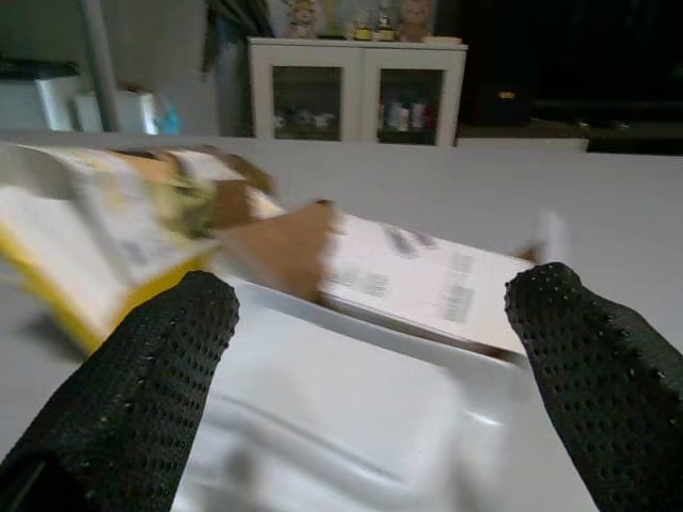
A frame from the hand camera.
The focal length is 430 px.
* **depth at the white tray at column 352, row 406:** 0.152 m.
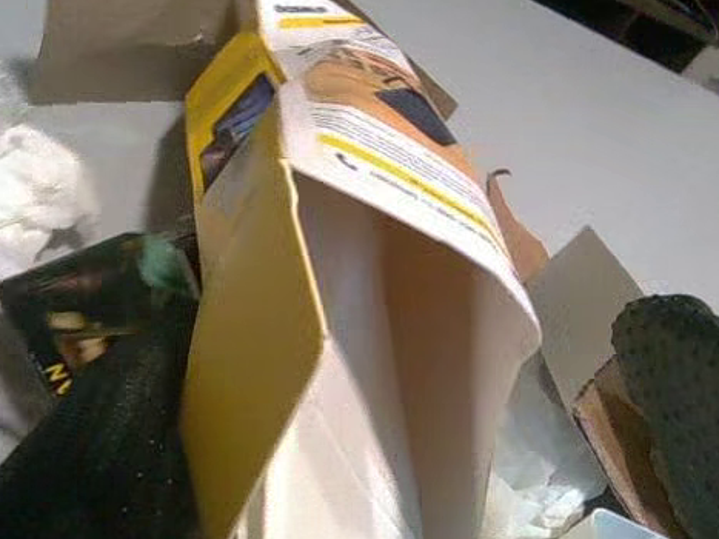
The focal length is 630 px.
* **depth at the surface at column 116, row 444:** 0.066 m.
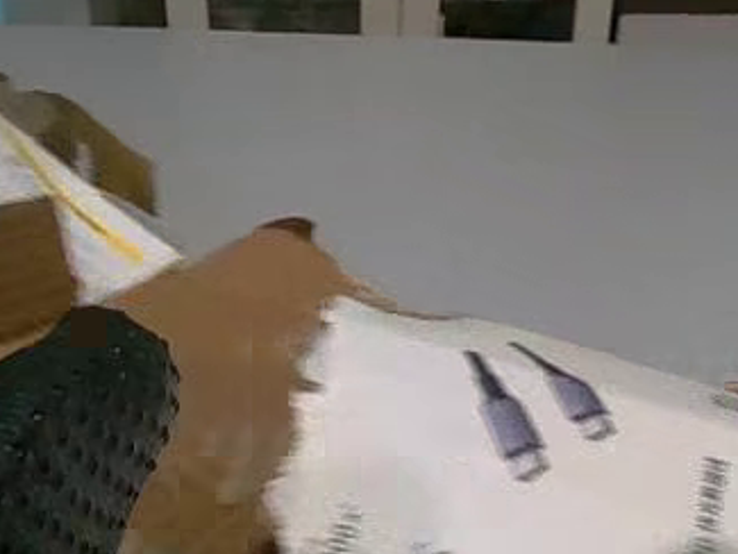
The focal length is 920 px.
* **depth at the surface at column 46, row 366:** 0.082 m.
